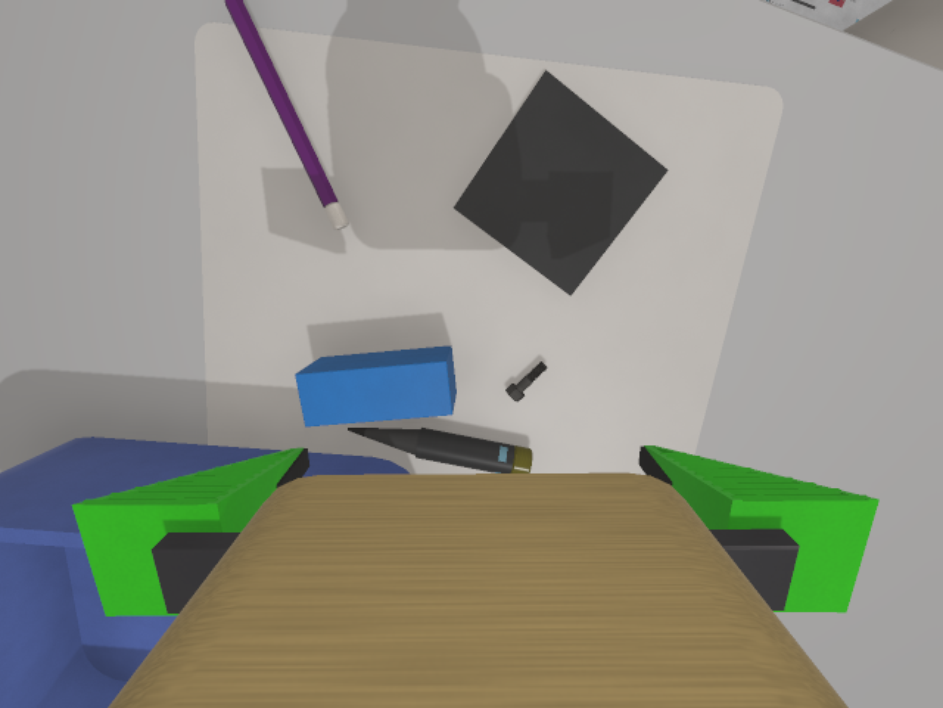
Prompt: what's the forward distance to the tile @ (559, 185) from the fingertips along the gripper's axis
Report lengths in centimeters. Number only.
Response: 11.9

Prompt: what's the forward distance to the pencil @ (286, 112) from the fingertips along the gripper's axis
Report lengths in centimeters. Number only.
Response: 12.0

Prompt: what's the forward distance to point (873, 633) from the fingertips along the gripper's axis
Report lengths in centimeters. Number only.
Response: 10.4

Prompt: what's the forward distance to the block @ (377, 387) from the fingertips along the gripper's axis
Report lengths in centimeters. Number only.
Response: 8.3

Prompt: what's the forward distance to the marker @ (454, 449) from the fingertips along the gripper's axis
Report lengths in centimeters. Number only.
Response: 10.1

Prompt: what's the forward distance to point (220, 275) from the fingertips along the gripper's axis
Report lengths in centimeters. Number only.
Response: 12.6

